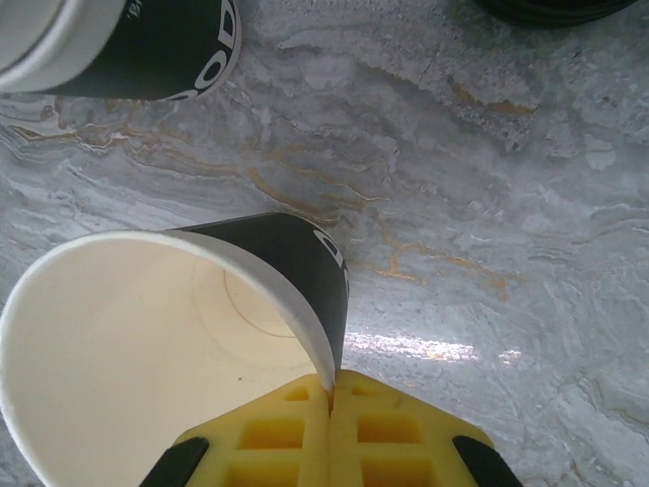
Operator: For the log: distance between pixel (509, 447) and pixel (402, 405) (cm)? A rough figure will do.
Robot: 17 cm
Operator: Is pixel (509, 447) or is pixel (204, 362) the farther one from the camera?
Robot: pixel (509, 447)
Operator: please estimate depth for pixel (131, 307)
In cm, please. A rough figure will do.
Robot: 13 cm
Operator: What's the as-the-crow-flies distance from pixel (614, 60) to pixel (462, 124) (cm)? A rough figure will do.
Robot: 6 cm
